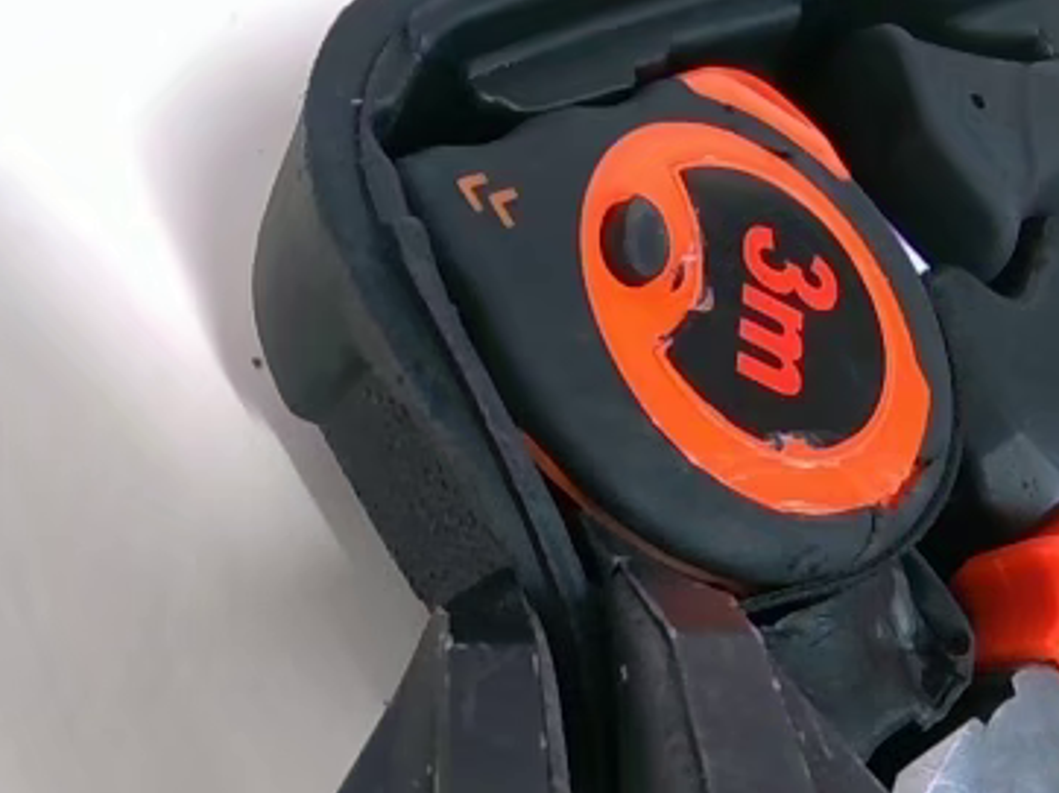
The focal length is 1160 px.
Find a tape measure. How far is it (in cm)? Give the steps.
Location: (700, 323)
Opposite edges: (596, 109), (833, 583)
Apparent size = √((833 - 596)² + (583 - 109)²) = 530 px
True size ≈ 5.1 cm
Depth = focal length × true size / apparent size = 1160 × 5.1 / 530 = 11.2 cm
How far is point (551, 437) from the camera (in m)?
0.10
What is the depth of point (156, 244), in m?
0.12
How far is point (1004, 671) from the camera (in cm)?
12.1
